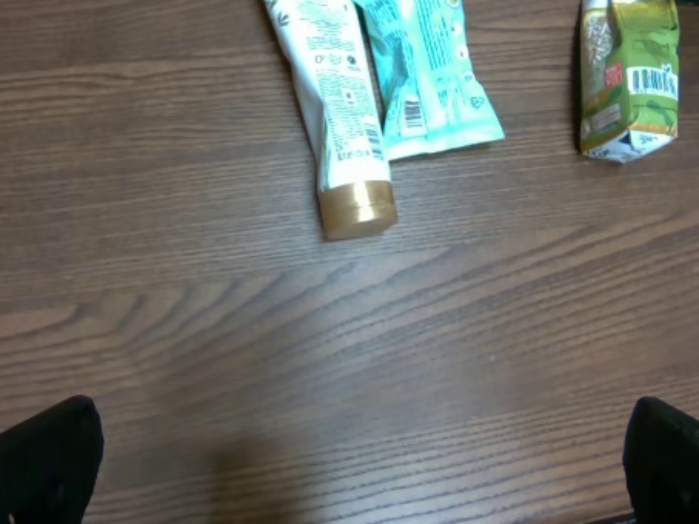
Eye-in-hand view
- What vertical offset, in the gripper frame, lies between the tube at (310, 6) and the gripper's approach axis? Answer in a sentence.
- Offset is 7.0cm up.
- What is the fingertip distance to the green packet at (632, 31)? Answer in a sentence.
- The green packet at (632, 31) is 35.9cm away.
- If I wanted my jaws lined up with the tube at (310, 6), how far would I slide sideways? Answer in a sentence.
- That's 2.9cm to the left.
